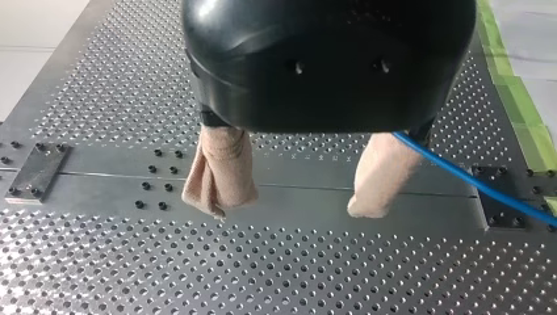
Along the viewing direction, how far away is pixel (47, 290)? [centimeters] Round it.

45

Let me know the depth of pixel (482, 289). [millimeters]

454

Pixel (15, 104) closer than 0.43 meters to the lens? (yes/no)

No.

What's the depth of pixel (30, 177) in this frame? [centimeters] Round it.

54

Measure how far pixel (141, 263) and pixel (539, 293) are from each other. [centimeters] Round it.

46

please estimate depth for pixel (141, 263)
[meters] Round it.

0.47

